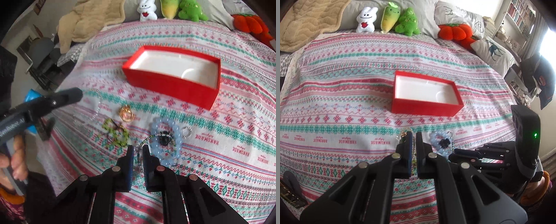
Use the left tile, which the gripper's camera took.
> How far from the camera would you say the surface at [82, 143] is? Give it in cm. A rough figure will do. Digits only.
20
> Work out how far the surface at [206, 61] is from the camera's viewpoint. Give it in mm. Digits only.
151
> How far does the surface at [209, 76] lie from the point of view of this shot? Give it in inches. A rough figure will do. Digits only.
6
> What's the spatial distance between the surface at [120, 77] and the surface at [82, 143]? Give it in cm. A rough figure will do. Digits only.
18
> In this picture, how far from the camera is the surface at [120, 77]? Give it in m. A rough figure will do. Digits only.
0.25
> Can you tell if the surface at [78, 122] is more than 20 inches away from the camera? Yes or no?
no
